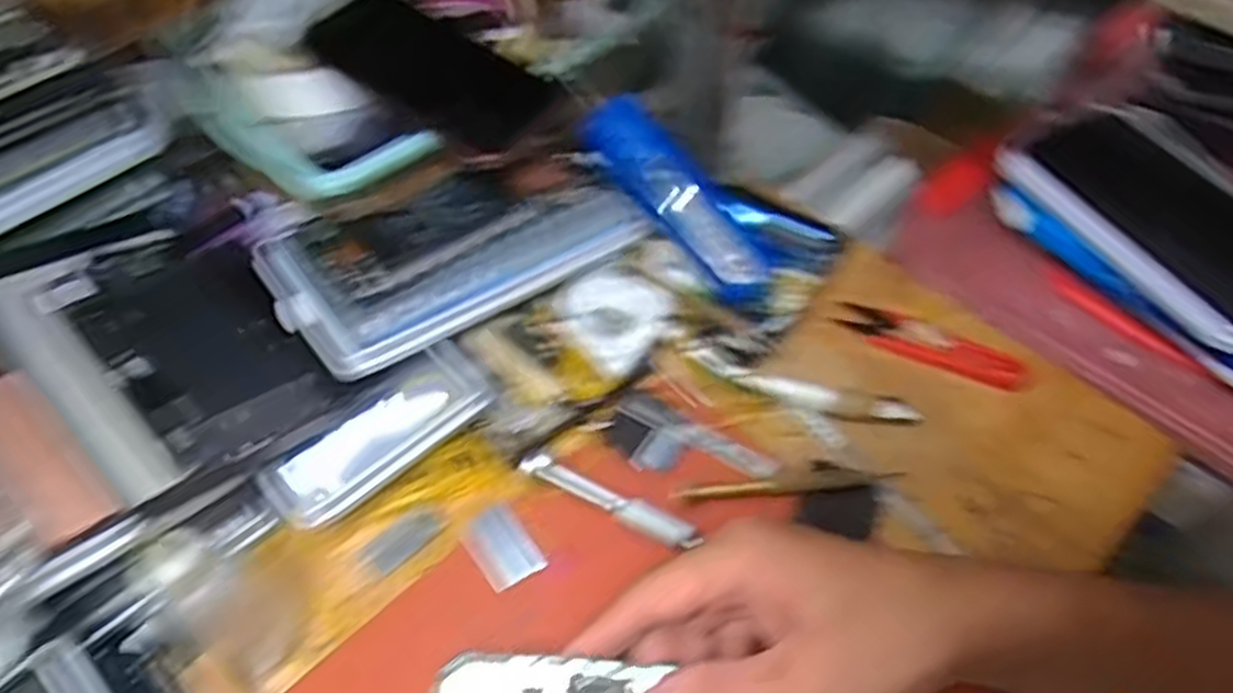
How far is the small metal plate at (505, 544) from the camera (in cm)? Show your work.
Endpoints: (478, 513), (523, 581)
Real size ~ 3.7 cm
Size in pixels = sqrt((523 - 478)**2 + (581 - 513)**2) = 82 px
Focal length ~ 850 px
Distance = focal length * real size / size in pixels = 850 * 3.7 / 82 = 38.4 cm
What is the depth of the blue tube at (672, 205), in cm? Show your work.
Endpoints: (593, 108), (767, 287)
Real size ~ 14.0 cm
Size in pixels = sqrt((767 - 593)**2 + (287 - 108)**2) = 250 px
Distance = focal length * real size / size in pixels = 850 * 14.0 / 250 = 47.6 cm
